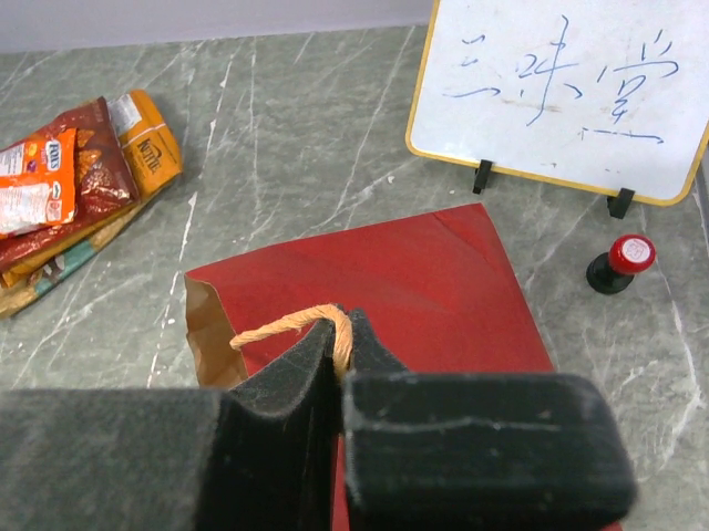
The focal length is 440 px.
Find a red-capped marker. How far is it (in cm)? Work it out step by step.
Position in the image: (632, 254)
Edges: (610, 251), (633, 277)
Apparent span = sqrt((633 - 610)**2 + (277 - 251)**2) = 35 px
Real span ~ 3.3 cm
Distance = focal length * real span / apparent span = 440 * 3.3 / 35 = 41.5 cm
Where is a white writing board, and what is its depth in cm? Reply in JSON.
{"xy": [579, 94], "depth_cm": 45.0}
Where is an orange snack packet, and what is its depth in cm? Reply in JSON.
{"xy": [38, 188], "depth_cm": 52.6}
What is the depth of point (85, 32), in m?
0.699
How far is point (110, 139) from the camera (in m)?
0.554
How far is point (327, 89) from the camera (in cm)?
60.4
